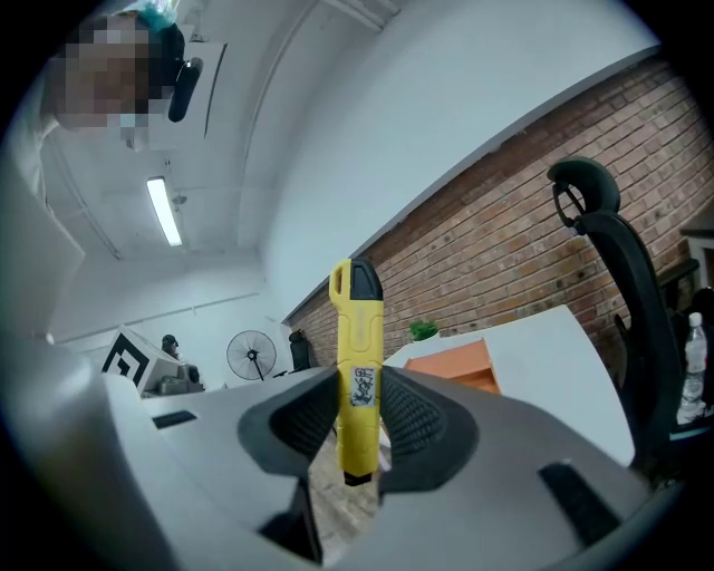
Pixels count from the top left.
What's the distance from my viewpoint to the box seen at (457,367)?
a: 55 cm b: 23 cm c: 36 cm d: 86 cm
c: 36 cm
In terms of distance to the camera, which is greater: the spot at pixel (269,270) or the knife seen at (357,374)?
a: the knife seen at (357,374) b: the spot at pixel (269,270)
b: the spot at pixel (269,270)
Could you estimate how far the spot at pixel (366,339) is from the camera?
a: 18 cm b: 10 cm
b: 10 cm
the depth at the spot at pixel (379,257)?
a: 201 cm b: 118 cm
b: 118 cm
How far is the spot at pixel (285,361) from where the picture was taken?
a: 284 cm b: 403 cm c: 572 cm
a: 284 cm
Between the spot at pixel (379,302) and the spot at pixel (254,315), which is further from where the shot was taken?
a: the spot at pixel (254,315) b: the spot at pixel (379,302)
a: the spot at pixel (254,315)
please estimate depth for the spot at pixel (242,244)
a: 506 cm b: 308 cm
b: 308 cm
